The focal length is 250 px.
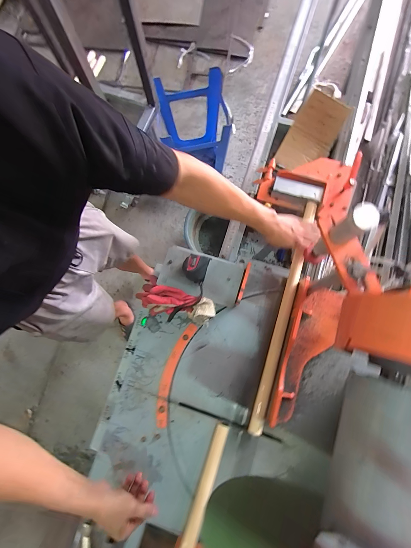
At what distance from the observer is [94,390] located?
1341mm

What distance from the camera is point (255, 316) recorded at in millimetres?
641

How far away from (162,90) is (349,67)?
1.422 meters

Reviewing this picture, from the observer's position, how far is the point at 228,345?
0.636 meters

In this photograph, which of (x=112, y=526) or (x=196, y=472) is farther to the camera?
(x=196, y=472)

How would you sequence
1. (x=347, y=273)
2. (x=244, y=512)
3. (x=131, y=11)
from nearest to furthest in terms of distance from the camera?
1. (x=244, y=512)
2. (x=347, y=273)
3. (x=131, y=11)

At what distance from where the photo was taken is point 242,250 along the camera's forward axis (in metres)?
0.797

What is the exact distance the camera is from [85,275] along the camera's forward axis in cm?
70.8

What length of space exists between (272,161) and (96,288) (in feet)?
2.219

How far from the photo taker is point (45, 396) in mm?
1355

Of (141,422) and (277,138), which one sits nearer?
(141,422)

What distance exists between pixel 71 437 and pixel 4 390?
0.443 metres

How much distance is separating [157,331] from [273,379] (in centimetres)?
30.2

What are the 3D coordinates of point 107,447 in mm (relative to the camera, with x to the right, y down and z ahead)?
(-232, 410, 602)

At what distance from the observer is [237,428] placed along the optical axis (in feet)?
1.955

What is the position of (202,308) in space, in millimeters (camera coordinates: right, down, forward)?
(-6, 83, 611)

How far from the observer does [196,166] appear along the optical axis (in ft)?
1.333

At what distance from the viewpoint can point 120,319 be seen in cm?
129.8

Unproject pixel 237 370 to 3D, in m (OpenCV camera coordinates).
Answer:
(0.079, 0.235, 0.620)

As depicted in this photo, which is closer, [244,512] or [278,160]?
[244,512]

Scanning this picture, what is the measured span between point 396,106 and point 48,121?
6.827 feet

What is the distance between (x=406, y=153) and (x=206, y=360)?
1.670 metres

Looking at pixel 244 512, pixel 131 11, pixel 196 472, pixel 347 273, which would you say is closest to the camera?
pixel 244 512
